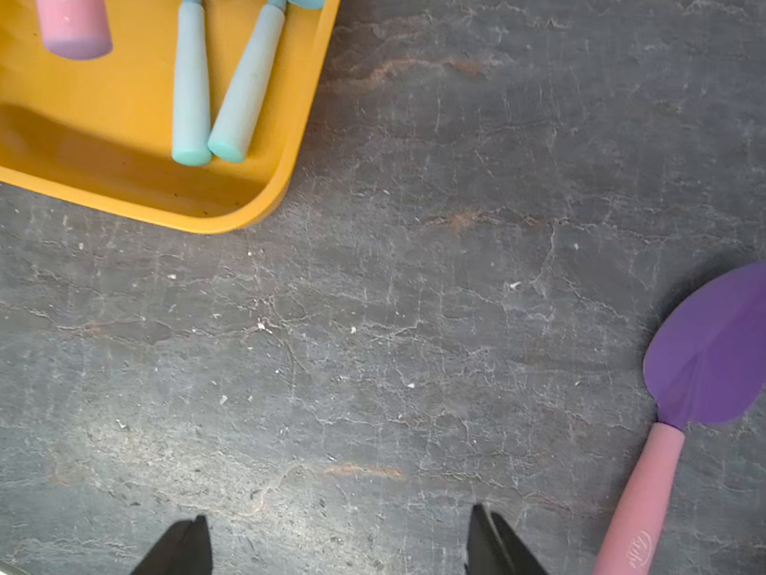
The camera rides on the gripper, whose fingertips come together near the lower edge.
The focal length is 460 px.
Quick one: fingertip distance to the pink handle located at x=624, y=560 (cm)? 26.0
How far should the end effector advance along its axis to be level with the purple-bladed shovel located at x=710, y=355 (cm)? 18.8
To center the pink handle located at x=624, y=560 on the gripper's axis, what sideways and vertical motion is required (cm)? right by 17.0; down by 16.0
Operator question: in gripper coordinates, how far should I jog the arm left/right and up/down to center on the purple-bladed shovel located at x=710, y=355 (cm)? right by 24.3; down by 7.5
